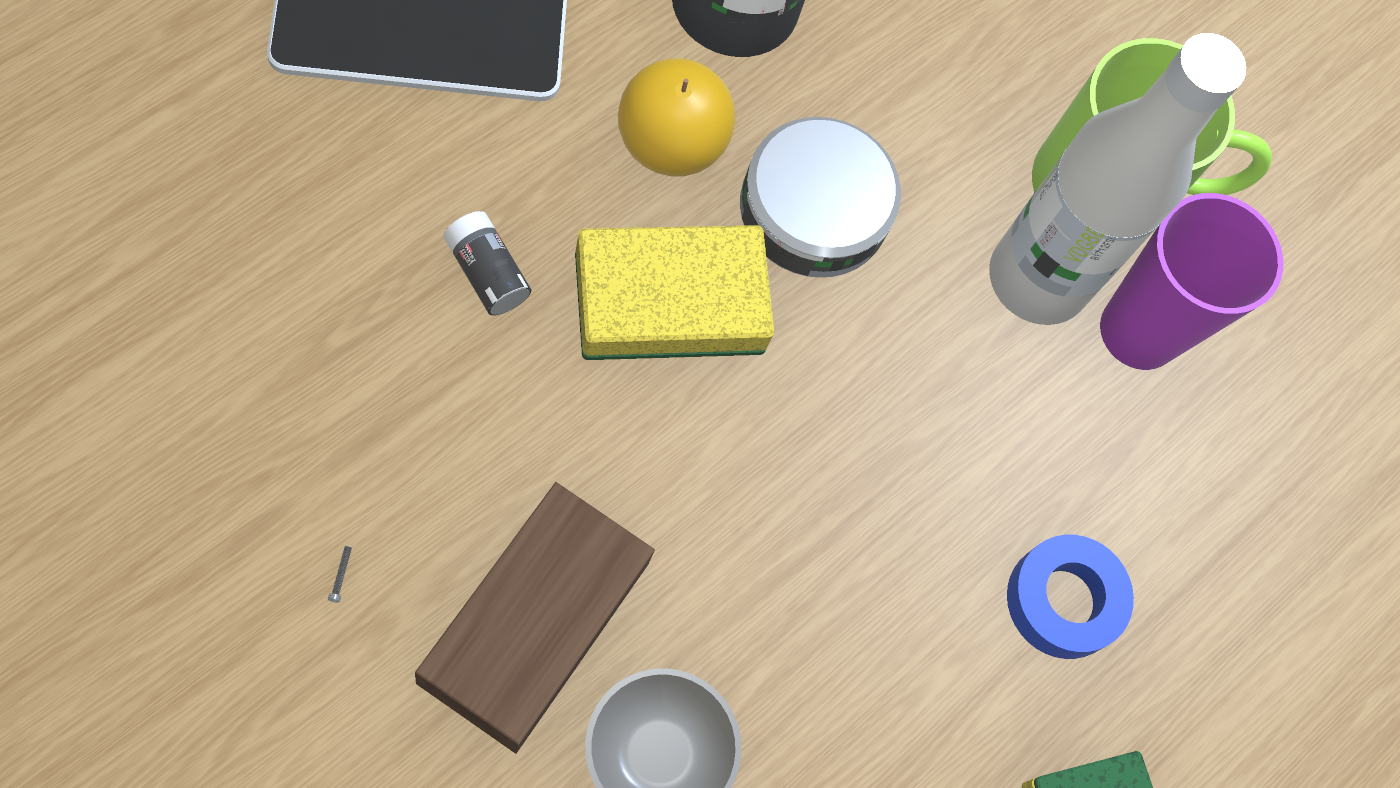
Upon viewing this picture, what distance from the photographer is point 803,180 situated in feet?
2.994

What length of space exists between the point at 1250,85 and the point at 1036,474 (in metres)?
0.294

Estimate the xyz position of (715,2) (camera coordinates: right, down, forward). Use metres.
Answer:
(0.009, -0.216, 0.930)

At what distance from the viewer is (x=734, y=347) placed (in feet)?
2.943

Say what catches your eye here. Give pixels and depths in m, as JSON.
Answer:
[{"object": "battery", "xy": [487, 263], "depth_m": 0.880}, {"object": "bowl", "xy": [663, 734], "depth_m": 0.832}]

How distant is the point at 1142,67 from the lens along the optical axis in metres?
0.926

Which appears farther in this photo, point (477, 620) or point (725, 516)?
point (725, 516)

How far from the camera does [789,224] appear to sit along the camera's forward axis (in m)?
0.902

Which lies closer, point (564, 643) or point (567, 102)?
point (564, 643)

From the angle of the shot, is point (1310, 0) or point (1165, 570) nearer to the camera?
point (1165, 570)

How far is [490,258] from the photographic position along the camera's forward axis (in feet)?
2.891

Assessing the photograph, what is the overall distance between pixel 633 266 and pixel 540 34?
15.9 cm

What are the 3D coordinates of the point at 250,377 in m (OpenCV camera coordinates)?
(-0.231, -0.008, 0.868)

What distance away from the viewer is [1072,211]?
836 millimetres

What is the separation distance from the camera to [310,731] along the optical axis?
31.99 inches

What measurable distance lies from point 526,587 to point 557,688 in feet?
0.168

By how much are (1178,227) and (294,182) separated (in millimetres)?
471

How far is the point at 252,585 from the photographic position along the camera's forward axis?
0.832m
